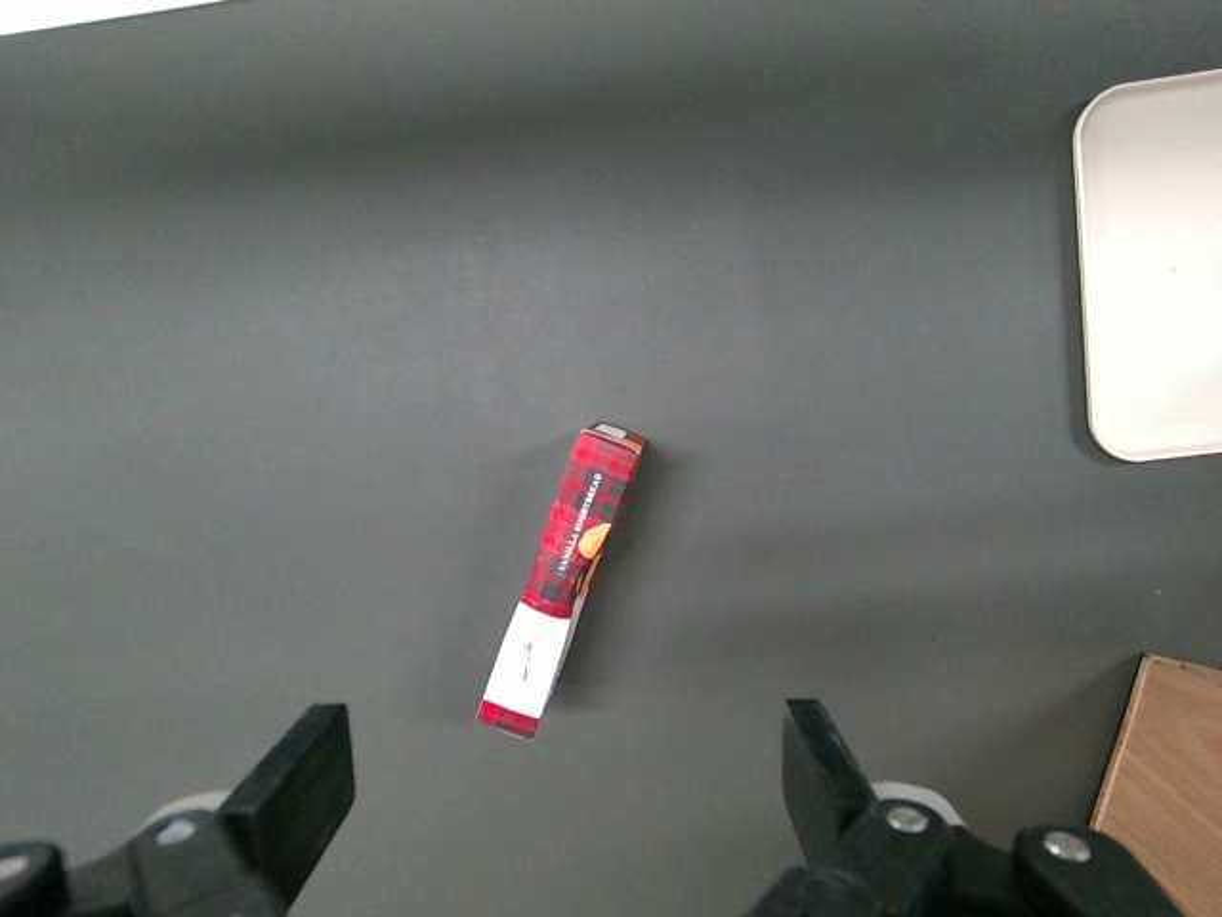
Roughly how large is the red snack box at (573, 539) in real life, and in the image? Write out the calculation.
Actual span ≈ 22.2 cm
Edge pixels: (502, 728), (616, 428)
Span in the image = sqrt((616 - 502)^2 + (728 - 428)^2) = 321 px
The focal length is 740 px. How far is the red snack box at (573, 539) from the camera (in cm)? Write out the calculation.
Depth = focal length * actual span / span in the image = 740 * 22.2 / 321 = 51.2 cm
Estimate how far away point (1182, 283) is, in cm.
53.0
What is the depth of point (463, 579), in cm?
57.7
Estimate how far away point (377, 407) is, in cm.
56.3
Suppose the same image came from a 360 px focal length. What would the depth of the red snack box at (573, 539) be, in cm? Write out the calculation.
Depth = focal length * actual span / span in the image = 360 * 22.2 / 321 = 24.9 cm
